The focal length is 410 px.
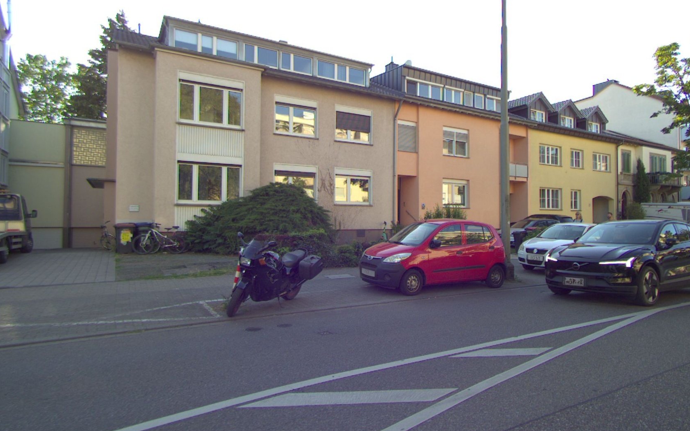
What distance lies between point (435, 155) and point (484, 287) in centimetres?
1551

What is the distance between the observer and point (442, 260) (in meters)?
8.66

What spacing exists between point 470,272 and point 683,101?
14.4 metres

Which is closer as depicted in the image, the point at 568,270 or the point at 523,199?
the point at 568,270

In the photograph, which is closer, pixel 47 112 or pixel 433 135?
pixel 433 135

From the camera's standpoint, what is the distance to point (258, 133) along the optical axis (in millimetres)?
18471

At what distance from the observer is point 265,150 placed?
18668 millimetres

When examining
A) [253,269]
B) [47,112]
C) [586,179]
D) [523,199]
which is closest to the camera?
[253,269]

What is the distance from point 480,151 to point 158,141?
18.7 metres

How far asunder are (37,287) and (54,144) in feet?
66.2

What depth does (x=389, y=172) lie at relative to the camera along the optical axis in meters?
22.1

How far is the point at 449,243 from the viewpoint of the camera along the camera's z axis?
28.8 feet

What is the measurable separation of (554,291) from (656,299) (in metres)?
1.71

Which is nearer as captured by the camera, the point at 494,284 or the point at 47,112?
the point at 494,284

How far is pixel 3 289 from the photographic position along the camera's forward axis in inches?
310

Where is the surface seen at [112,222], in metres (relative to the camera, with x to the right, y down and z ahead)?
(-8.58, 0.25, 15.14)

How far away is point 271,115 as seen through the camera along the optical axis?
18782 mm

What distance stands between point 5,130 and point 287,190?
15664 millimetres

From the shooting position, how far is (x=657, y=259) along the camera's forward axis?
25.5 feet

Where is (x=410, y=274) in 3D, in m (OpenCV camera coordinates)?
(1.36, 1.18, 8.36)

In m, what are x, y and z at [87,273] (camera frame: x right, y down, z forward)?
(-6.21, 1.34, 9.91)

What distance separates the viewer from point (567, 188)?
29985 millimetres

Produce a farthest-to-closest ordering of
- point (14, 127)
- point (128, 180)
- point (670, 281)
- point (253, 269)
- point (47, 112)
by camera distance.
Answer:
point (47, 112)
point (14, 127)
point (128, 180)
point (670, 281)
point (253, 269)
